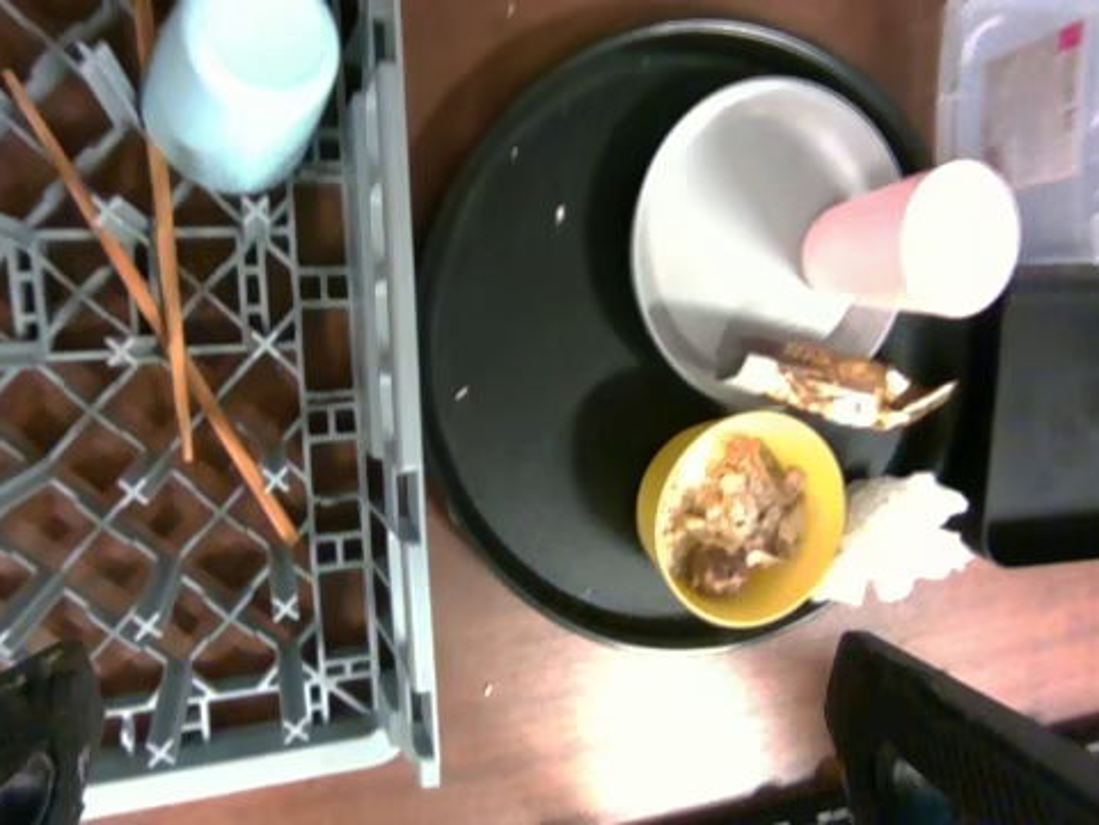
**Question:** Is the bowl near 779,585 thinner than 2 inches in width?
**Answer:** No

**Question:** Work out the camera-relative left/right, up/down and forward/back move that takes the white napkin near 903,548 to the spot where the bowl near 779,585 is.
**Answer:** Left: 2.2 inches, then down: 1.0 inches, then forward: 1.0 inches

